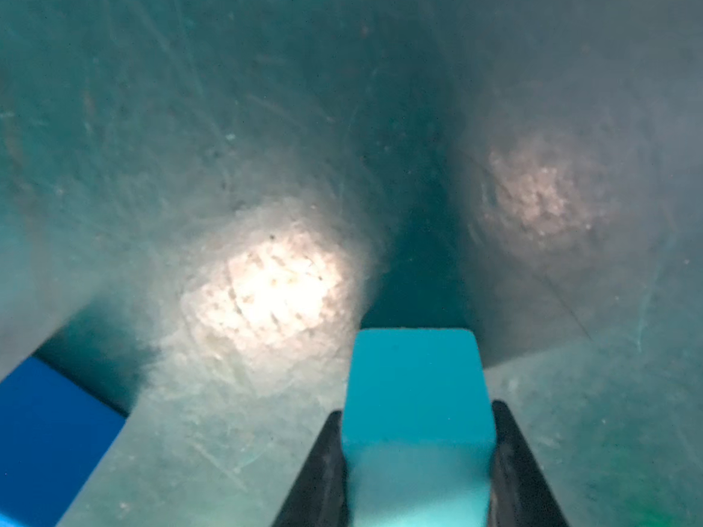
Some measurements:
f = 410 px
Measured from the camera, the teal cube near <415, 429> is 8 cm away.
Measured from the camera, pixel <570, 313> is 10 cm away.
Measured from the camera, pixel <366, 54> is 8 cm away.
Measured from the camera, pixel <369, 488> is 9 cm away.
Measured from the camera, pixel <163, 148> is 9 cm away.
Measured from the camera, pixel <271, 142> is 9 cm away.
